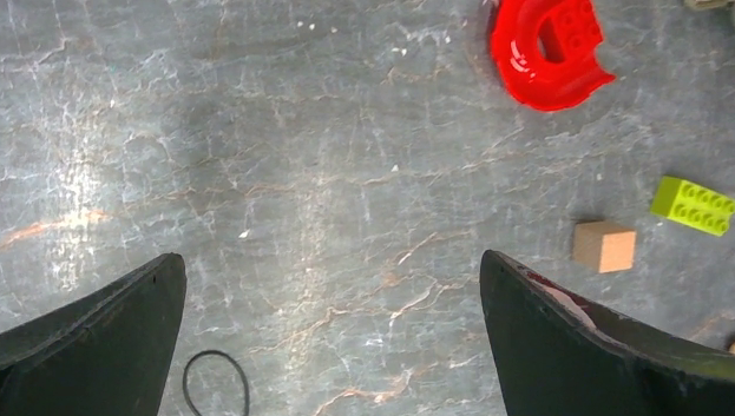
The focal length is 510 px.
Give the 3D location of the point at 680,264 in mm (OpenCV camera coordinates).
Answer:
(266, 48, 449)

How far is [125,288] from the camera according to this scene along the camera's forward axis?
0.108 meters

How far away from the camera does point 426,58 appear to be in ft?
1.076

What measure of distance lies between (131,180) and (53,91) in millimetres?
62

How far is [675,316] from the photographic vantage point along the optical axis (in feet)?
1.516

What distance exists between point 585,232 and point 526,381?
1.003 ft

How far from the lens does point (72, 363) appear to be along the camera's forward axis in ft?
0.268

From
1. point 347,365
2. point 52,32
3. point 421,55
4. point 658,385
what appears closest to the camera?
point 658,385

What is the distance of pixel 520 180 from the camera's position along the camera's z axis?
14.73 inches

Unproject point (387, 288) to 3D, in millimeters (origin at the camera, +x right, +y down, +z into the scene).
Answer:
(13, 56, 358)

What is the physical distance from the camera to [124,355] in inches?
4.02

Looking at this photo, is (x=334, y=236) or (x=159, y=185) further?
(x=334, y=236)

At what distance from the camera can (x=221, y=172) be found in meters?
0.301

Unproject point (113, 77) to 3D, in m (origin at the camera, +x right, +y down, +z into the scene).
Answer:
(-0.139, -0.072, 0.269)

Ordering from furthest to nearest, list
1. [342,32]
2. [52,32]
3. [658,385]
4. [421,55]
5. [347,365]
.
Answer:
[347,365] > [421,55] > [342,32] > [52,32] > [658,385]

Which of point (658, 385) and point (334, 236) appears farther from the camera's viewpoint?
point (334, 236)

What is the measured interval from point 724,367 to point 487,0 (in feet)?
1.006

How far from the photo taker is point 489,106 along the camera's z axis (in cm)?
35.2

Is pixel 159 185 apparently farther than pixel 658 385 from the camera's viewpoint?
Yes

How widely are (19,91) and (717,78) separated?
489mm

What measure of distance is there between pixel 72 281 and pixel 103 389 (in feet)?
0.749

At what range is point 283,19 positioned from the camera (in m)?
0.293

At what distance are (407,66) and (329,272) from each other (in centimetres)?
14.3
